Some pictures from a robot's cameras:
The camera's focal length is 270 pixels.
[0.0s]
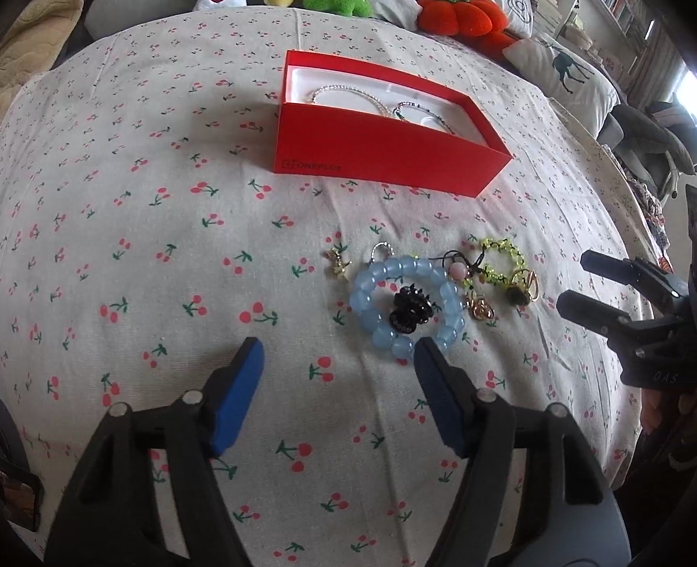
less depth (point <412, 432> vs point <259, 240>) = point <412, 432>
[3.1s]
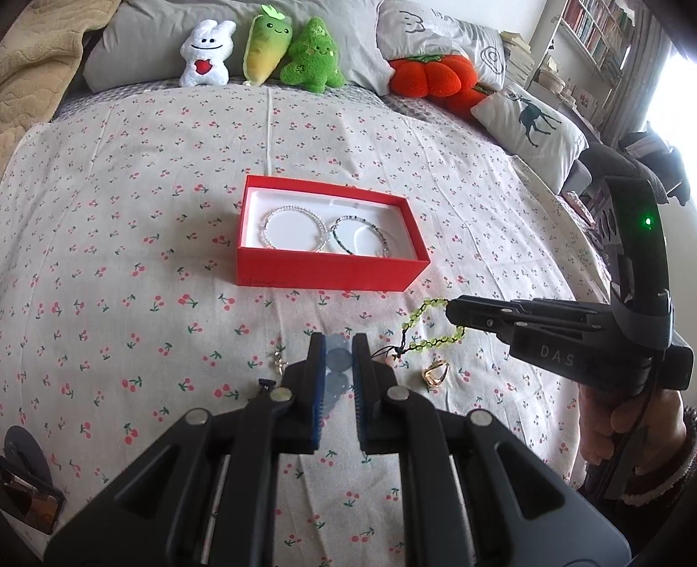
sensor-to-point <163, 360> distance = 6.9 in
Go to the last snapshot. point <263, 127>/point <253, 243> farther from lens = point <263, 127>
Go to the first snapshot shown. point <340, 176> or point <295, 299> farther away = point <340, 176>
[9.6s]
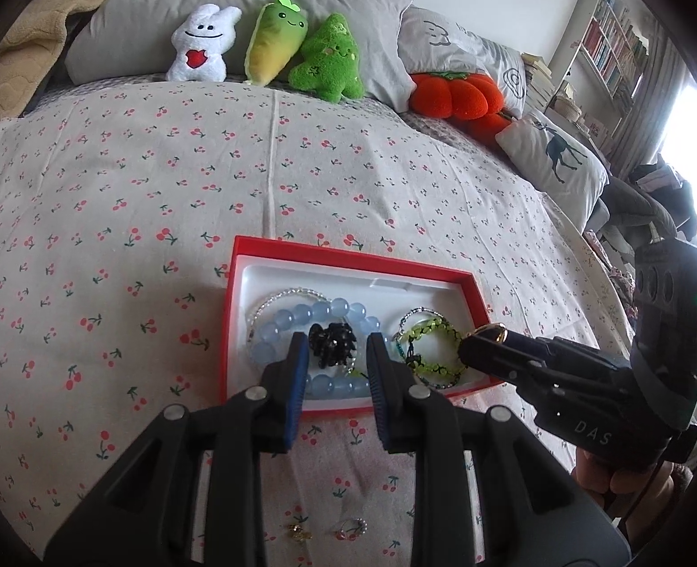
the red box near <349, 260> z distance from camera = 6.7 in
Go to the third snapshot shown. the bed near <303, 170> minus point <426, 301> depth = 3.3 in
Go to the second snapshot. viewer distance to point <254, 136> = 14.0 in
